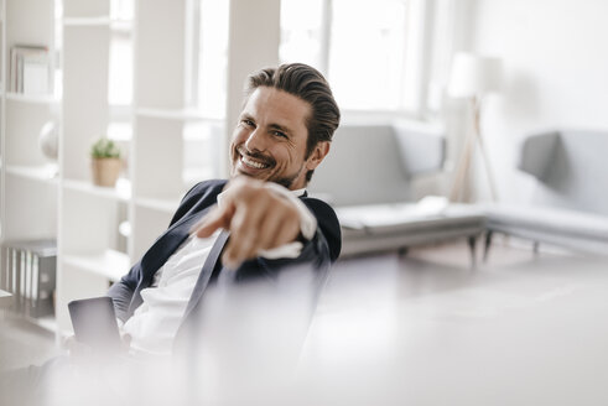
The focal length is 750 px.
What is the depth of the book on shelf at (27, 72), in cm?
282.8
